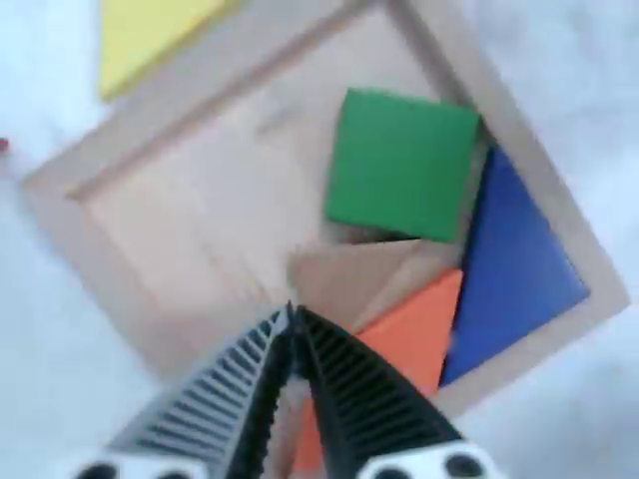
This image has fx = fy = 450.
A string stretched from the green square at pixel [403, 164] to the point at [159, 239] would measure 69 millimeters.
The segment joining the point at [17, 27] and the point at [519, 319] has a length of 157 millimeters.
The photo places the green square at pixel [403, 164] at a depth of 119 millimeters.
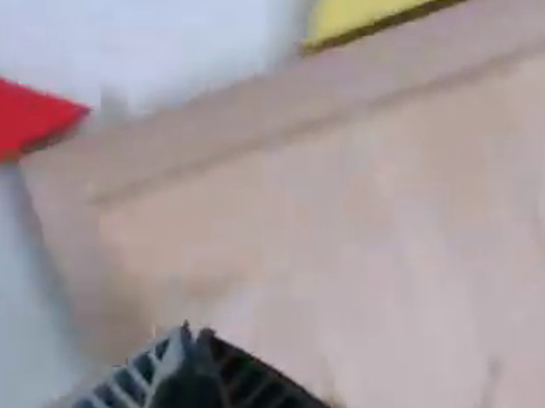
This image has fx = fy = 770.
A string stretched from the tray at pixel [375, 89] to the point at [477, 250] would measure 35 millimeters.
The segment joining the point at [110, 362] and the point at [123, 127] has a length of 42 millimeters.
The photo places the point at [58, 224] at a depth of 132 millimeters.
